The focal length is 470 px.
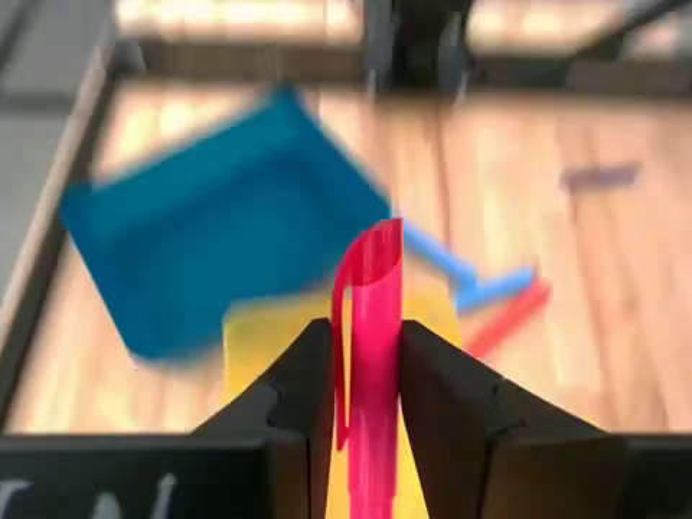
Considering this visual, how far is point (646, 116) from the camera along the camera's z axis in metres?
0.581

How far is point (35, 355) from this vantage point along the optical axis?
0.414 meters

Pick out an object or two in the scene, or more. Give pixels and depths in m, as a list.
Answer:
- pink marker (369, 312): 0.099 m

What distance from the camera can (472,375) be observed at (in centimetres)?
7.6

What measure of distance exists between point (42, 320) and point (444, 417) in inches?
18.48

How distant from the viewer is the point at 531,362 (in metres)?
0.432

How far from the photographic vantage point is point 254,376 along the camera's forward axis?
1.333 ft

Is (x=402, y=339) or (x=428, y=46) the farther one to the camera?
(x=428, y=46)

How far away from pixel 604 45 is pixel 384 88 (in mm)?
264

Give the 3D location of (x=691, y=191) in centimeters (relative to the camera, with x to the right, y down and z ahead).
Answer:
(38.4, -7.6, 53.2)

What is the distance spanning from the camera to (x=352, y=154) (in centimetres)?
53.1

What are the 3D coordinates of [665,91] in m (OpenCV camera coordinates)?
(0.398, -0.210, 0.596)

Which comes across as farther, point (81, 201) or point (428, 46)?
point (428, 46)

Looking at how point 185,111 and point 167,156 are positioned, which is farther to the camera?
point 185,111

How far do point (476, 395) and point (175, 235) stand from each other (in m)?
0.456

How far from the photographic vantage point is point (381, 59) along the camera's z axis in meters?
0.559

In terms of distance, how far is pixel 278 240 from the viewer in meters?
0.481

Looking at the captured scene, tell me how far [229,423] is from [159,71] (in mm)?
604
